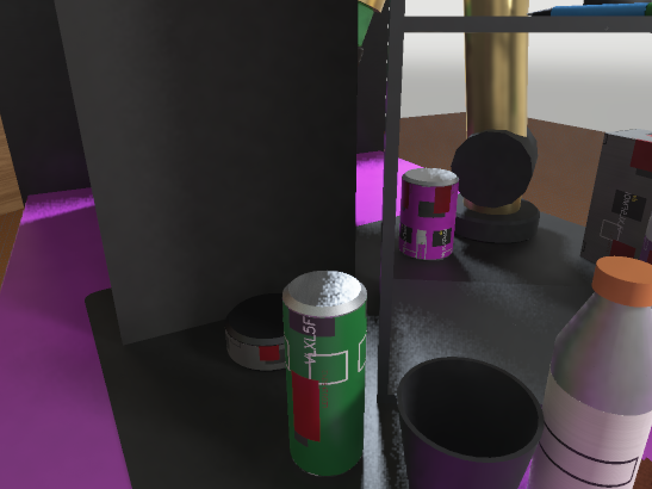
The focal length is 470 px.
Q1. For this photo, is the pen at [604, 10] or the can at [428, 214] closer to the camera? Tell me briefly.
A1. The pen is the nearer one.

Q2. From this vantage point, how far off is the box at [635, 187] (centimeters)? Tell me briefly.
A2. Around 53.6 cm.

Q3. Estimate the camera's range to the bottle at [598, 408]. I need it in centimeters. Tell me briefly.
A3. The bottle at [598, 408] sits about 24.2 cm away.

